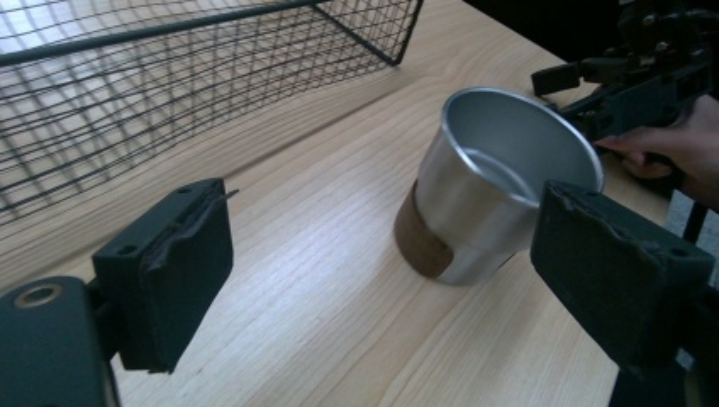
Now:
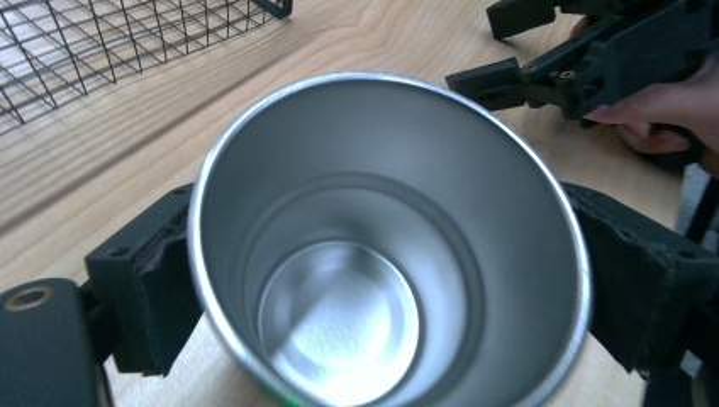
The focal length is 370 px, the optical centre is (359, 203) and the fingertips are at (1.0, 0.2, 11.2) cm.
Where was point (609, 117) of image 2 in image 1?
[616, 145]
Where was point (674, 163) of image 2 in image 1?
[662, 188]
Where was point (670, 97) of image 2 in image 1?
[655, 135]
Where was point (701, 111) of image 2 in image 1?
[677, 145]
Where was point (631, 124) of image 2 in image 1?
[632, 155]
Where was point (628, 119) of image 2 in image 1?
[628, 148]
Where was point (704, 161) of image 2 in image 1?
[685, 189]
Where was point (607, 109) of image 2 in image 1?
[615, 139]
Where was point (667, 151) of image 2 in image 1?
[656, 177]
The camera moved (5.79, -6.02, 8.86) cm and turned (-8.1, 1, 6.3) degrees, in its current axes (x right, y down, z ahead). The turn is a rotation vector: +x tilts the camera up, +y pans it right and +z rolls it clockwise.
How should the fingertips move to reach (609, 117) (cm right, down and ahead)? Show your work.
Same point in image 1: (616, 145)
Lens distortion: small
With the camera's turn undone = (616, 145) rotated by (8.1, -1, -6.3) degrees = (605, 62)
Shift in y = 62 - 117 = -55 px
Pixels from centre = 62 - 203 = -141 px
Depth = (focal length · move down - pixels from centre · move ahead) / shift = (370 · (-6.02) - (-141) · 8.86) / (-55) = (-2227.4 - (-1249.26)) / (-55) = -978.14 / (-55) = 17.8 cm
Right of the camera ≈ 12.2 cm
Down from the camera ≈ -4.2 cm
Offset = (right, down, depth) - fingertips = (12.2, -4.2, 17.8) - (1.0, 0.2, 11.2) = (11.2, -4.4, 6.6) cm
Between the fingers? no
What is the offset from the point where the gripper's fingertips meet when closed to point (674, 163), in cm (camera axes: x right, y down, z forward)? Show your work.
Same point in image 1: (662, 188)
Lens distortion: small
With the camera's turn undone = (662, 188) rotated by (8.1, -1, -6.3) degrees = (652, 102)
Shift in y = 102 - 163 = -61 px
Pixels from centre = 102 - 203 = -101 px
Depth = (focal length · move down - pixels from centre · move ahead) / shift = (370 · (-6.02) - (-101) · 8.86) / (-61) = (-2227.4 - (-894.86)) / (-61) = -1332.54 / (-61) = 21.8 cm
Right of the camera ≈ 18.7 cm
Down from the camera ≈ -2.4 cm
Offset = (right, down, depth) - fingertips = (18.7, -2.4, 21.8) - (1.0, 0.2, 11.2) = (17.7, -2.6, 10.6) cm
Between the fingers? no
